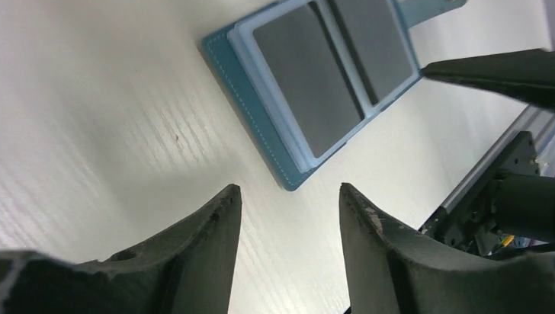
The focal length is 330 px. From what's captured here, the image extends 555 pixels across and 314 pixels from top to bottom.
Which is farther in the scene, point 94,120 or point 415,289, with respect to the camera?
point 94,120

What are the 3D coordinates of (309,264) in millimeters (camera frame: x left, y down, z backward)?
(-22, 73, -224)

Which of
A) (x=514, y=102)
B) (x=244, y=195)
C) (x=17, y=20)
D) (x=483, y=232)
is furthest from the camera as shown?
(x=514, y=102)

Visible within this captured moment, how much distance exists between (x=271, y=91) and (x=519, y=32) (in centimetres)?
34.7

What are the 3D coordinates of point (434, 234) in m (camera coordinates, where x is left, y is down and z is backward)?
(-0.143, 0.070, -0.292)

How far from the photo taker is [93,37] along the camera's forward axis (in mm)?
153

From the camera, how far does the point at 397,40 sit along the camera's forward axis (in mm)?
243

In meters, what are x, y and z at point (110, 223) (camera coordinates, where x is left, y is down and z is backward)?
(0.080, 0.032, -0.162)

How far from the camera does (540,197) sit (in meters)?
0.286

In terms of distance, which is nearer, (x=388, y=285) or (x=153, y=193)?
(x=388, y=285)

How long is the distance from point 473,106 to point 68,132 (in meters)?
0.335

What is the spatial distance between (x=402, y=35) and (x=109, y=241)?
0.778 feet

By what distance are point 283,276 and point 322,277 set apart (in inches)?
1.28

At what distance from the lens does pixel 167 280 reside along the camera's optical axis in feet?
0.200

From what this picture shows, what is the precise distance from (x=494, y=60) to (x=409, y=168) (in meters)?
0.122

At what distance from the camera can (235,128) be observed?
0.191 meters

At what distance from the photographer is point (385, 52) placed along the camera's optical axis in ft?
0.775

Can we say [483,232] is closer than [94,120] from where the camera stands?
No

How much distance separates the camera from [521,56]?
0.537ft

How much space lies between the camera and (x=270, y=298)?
0.210 meters

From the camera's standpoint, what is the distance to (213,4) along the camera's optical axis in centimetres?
18.0

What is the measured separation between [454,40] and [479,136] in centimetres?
10.1

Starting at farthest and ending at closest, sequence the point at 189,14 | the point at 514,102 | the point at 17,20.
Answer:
the point at 514,102 → the point at 189,14 → the point at 17,20
